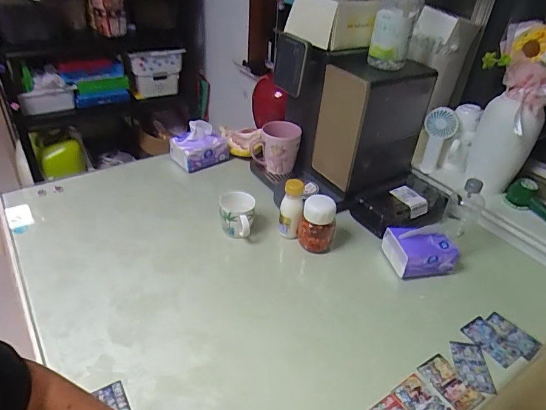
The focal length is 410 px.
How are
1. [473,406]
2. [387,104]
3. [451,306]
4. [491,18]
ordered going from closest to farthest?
1. [473,406]
2. [451,306]
3. [387,104]
4. [491,18]

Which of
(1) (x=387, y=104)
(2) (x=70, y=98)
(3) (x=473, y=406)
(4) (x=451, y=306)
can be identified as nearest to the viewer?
(3) (x=473, y=406)

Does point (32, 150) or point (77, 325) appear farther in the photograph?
point (32, 150)

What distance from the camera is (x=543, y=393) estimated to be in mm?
910

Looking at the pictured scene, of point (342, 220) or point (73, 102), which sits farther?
point (73, 102)

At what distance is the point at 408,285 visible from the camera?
85.1 centimetres

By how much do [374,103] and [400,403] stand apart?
1.985 feet

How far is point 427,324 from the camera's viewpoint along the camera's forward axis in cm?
77.3

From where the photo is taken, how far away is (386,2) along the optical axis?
935mm

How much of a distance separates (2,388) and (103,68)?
1.614 m

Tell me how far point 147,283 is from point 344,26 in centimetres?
73.9

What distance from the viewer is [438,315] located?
79.5cm

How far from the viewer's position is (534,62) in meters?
0.885

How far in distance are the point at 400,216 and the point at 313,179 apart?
0.227 m

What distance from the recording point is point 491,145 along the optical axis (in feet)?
3.251

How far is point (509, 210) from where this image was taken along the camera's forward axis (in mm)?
983

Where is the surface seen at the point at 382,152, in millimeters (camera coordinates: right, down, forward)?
(278, -133, 1038)

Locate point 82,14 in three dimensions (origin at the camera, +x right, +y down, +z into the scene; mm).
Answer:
(-823, -825, 1766)

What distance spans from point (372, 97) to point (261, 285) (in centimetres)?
47.3

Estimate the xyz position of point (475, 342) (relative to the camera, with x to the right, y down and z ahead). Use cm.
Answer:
(37.1, 25.3, 74.8)

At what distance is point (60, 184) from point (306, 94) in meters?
0.723

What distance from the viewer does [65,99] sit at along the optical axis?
5.789 ft
